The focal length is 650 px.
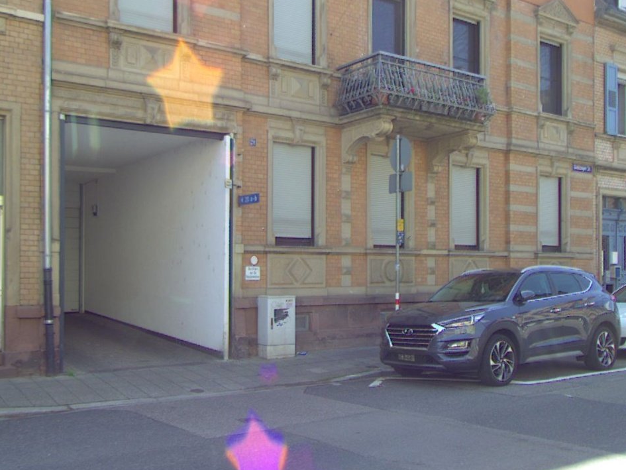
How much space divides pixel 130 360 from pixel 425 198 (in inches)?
286

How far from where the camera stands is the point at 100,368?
9.62 meters

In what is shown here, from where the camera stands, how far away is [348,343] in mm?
12846

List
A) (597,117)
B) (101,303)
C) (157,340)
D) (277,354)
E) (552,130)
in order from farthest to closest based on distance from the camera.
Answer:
(597,117) > (552,130) > (101,303) > (157,340) > (277,354)

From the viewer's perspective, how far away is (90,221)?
16.6 meters

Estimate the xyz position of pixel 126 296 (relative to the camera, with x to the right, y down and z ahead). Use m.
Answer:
(-4.29, 1.35, 14.57)

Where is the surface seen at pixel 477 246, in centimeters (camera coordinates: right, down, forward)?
(374, 26, 1541)

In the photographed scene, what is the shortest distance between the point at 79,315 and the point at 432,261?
8.61 meters

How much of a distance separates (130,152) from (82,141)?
156 cm

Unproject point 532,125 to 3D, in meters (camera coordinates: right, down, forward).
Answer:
(5.28, -2.54, 16.58)

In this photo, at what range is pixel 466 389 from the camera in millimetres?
8696

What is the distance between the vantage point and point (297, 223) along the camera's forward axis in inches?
491

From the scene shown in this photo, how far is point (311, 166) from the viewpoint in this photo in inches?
497

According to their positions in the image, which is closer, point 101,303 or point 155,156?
point 155,156

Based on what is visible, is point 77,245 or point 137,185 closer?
point 137,185

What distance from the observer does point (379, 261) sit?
13.5 meters

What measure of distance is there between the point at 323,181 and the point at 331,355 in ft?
10.7

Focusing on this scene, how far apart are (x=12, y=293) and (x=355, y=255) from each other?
21.9 ft

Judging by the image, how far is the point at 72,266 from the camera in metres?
17.2

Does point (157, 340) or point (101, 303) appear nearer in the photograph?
point (157, 340)

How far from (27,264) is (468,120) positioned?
8807 mm

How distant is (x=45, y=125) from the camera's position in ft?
30.2

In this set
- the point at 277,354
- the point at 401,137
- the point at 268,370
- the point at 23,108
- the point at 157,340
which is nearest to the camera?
the point at 23,108
